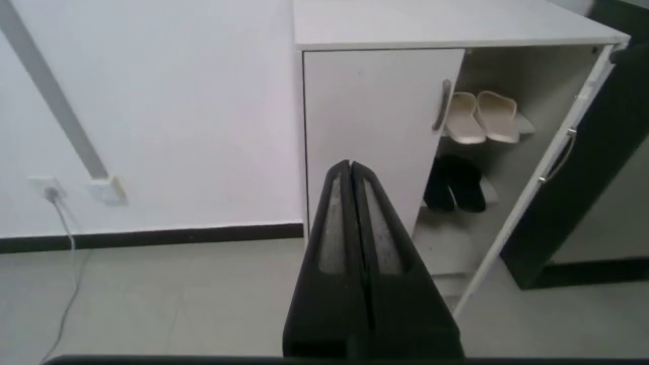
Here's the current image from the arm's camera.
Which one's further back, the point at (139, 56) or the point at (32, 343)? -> The point at (32, 343)
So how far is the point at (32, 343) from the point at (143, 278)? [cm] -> Approximately 27.5 cm
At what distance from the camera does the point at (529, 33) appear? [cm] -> Approximately 45.7 cm
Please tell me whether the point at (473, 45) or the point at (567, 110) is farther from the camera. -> The point at (567, 110)
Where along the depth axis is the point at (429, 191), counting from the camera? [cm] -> Approximately 75.6 cm
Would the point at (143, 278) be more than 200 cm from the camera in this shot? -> Nope
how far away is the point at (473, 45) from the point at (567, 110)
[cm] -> Approximately 24.0 cm
